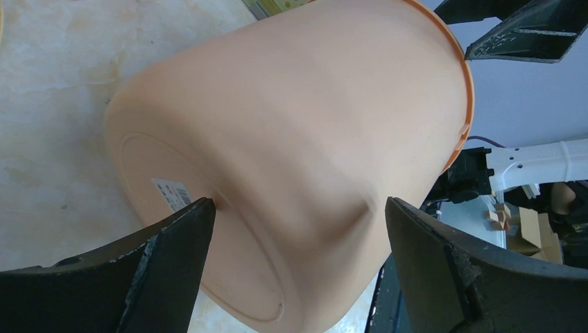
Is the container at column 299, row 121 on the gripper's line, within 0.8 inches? no
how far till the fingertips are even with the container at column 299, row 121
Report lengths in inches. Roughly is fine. 1 inch
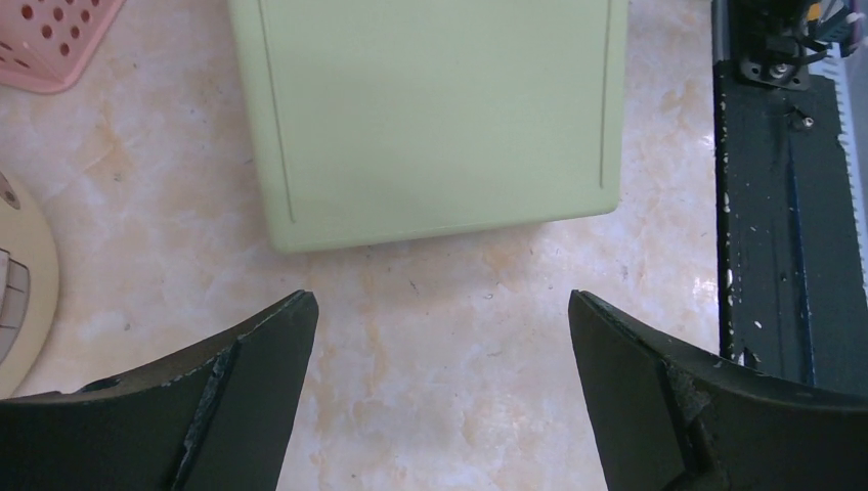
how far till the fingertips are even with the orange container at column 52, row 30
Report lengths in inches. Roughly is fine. 8 inches
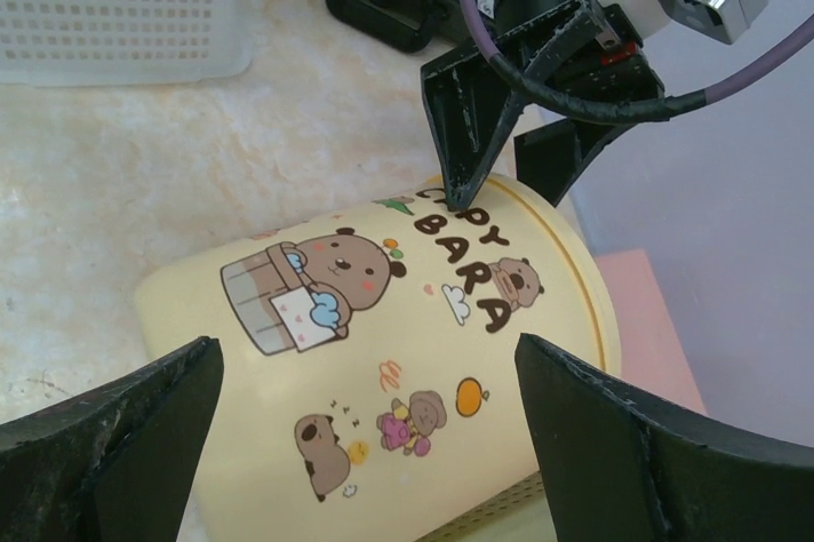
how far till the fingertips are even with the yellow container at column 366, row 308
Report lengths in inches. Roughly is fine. 3 inches
